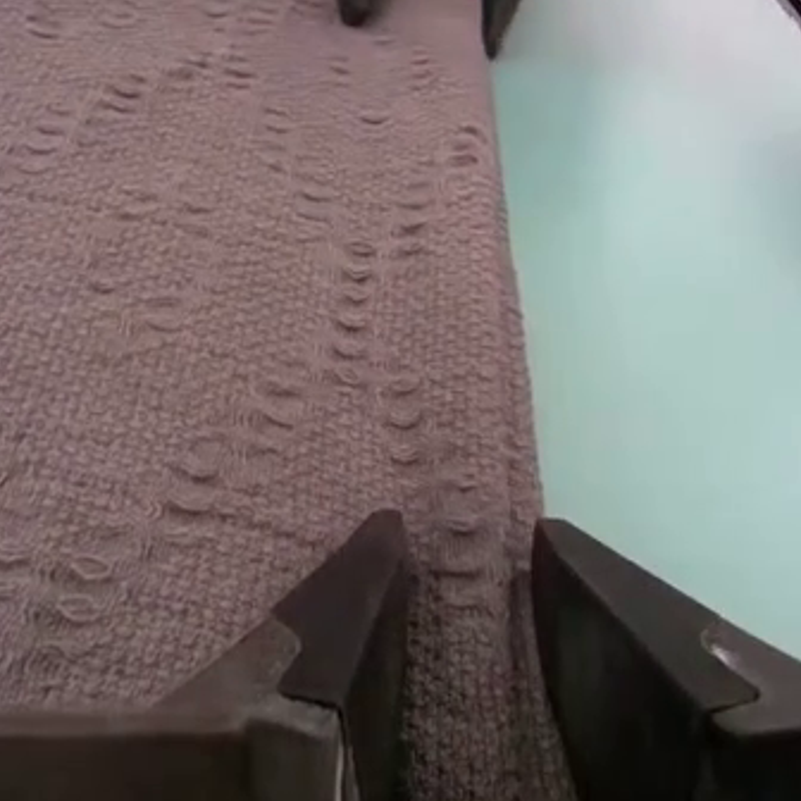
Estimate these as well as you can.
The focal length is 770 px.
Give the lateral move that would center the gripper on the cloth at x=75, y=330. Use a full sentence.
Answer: The TCP must translate sideways to align with the cloth at x=75, y=330, by 6.2 cm to the left.
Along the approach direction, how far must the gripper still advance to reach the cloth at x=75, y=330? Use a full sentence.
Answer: Looking down the gripper's axis, the fingertips are behind the cloth at x=75, y=330 by 2.6 cm.
